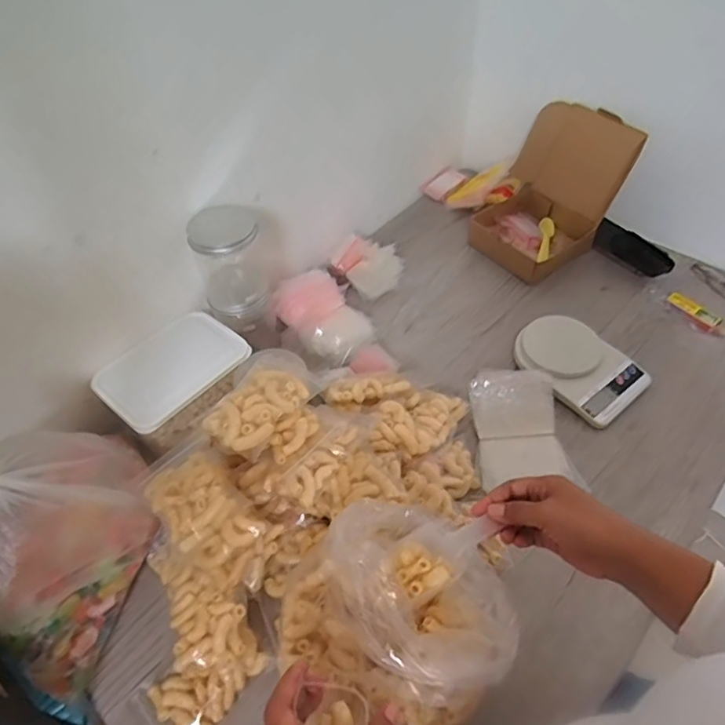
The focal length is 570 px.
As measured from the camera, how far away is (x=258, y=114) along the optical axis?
825 millimetres

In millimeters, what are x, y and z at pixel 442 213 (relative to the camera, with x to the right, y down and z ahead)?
(154, -288, 1098)

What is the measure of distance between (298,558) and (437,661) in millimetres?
262

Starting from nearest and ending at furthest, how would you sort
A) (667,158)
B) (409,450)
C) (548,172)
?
(409,450) < (667,158) < (548,172)

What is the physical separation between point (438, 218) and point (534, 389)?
0.445m

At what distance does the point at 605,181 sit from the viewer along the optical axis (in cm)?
102.8

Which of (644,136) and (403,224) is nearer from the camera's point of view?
(644,136)

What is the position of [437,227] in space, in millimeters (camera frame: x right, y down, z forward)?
(143, -258, 1081)

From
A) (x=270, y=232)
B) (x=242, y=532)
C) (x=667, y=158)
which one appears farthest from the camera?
(x=667, y=158)

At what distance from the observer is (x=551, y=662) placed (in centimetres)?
60.9

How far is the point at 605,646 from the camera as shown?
613 mm

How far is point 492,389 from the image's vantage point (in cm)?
79.2

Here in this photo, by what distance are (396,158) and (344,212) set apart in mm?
334

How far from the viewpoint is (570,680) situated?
1.978 ft

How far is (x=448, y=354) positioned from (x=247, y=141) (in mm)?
429

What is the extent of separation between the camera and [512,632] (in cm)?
46.7

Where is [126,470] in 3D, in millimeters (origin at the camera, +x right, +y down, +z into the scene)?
(-272, 124, 654)

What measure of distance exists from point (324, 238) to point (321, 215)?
0.135 feet

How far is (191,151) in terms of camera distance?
77.2 cm

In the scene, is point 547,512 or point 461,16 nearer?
point 547,512

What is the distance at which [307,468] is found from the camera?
0.622m

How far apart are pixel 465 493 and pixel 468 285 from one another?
16.62 inches

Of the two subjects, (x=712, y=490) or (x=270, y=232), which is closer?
(x=712, y=490)
